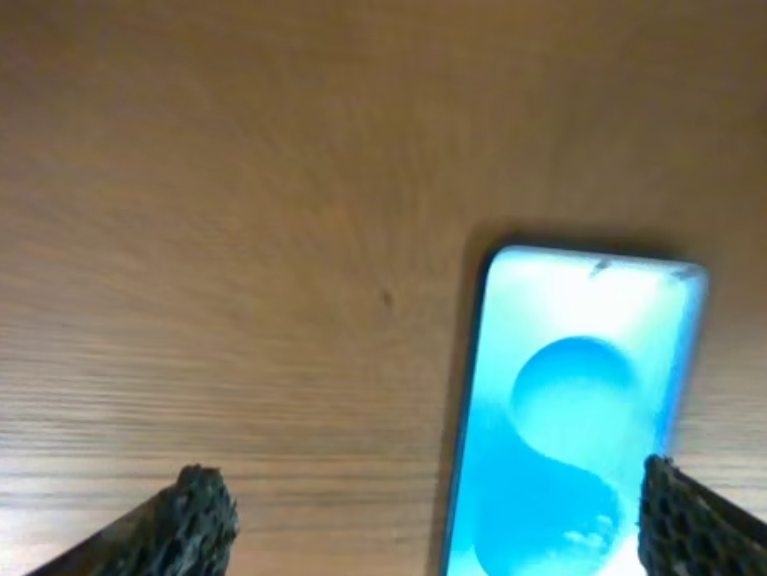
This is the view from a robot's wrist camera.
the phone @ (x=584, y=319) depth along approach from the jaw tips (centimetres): 9.0
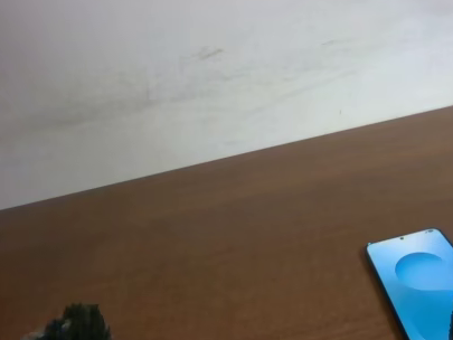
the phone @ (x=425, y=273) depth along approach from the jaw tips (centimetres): 17.6
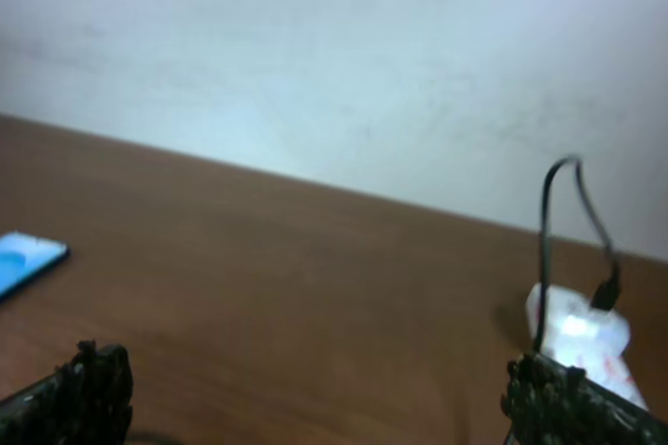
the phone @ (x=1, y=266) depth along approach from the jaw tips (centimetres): 24.7
